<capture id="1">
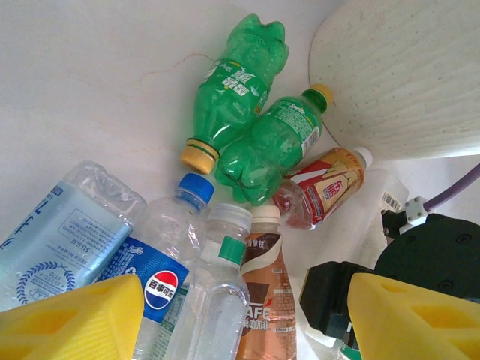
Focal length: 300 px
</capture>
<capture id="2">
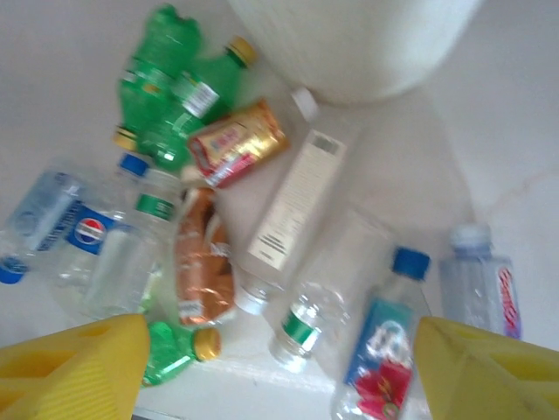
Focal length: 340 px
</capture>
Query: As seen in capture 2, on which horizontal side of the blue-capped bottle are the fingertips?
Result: Right
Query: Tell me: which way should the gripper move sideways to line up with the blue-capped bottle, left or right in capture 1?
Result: Left
